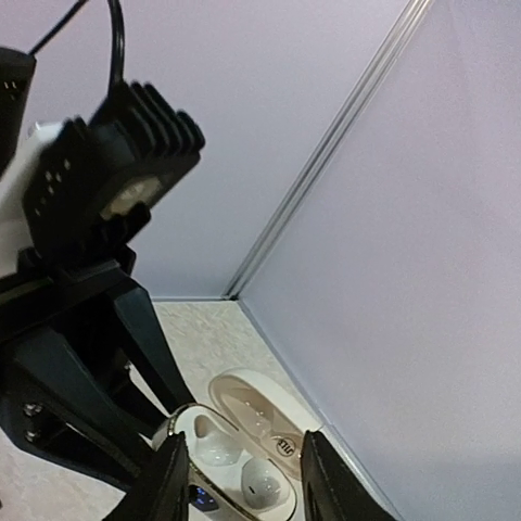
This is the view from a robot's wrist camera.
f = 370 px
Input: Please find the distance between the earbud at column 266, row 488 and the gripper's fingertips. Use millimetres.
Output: 18 millimetres
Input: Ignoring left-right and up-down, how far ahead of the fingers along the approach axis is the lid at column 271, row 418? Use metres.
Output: 0.014 metres
